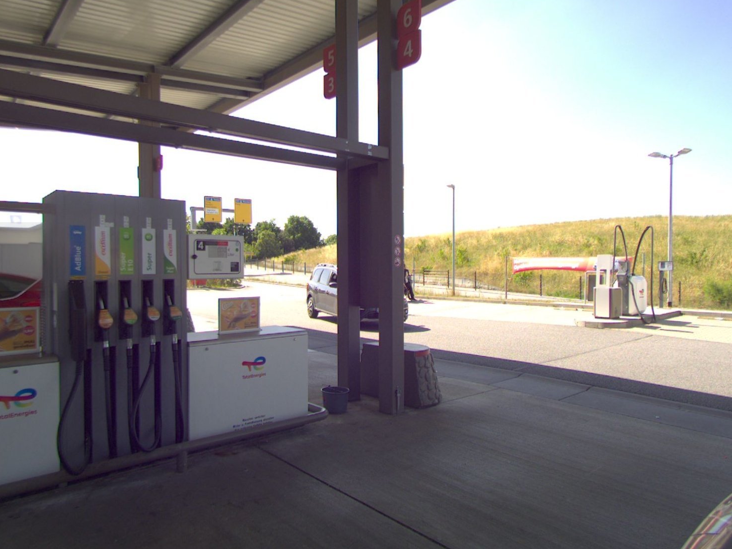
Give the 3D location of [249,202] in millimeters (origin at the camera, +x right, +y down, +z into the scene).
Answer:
(-14547, -8647, 60767)

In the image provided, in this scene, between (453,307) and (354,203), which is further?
(453,307)

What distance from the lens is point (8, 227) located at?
3.02m

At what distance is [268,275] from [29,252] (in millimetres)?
50575

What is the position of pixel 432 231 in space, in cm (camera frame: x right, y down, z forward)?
(861, -539, 6558)

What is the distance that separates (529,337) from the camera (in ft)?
36.3

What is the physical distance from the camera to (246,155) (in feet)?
15.8

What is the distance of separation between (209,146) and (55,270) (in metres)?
1.79

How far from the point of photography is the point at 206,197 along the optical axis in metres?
57.1

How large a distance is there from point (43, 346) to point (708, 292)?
127 ft

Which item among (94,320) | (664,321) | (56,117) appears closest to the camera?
(94,320)

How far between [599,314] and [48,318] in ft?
43.8

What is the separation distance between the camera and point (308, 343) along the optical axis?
1023 cm

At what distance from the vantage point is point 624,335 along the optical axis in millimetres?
11628

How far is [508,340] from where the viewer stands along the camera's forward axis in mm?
10633

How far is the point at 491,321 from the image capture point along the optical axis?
14.4 metres

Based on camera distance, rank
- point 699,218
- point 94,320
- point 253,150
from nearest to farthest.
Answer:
1. point 94,320
2. point 253,150
3. point 699,218

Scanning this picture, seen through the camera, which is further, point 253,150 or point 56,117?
point 253,150

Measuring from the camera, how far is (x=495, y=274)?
45327mm

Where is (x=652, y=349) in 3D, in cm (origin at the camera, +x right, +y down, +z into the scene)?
(535, 135, 977)

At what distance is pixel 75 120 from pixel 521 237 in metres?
54.0

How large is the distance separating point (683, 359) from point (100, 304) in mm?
8914

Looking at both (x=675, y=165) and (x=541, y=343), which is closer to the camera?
(x=541, y=343)
